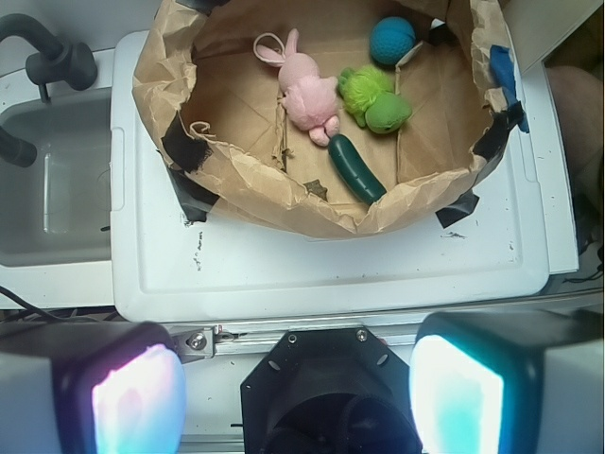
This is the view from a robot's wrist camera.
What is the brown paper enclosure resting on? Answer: A white plastic surface
So how far away from us is the pickle at <356, 167> in this picture, in cm? Answer: The distance from the camera to the pickle at <356, 167> comes out to 27.1 cm.
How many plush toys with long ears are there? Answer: One
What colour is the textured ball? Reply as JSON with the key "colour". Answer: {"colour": "blue"}
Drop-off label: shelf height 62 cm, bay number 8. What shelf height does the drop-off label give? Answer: The label gives a shelf height of 62 cm.
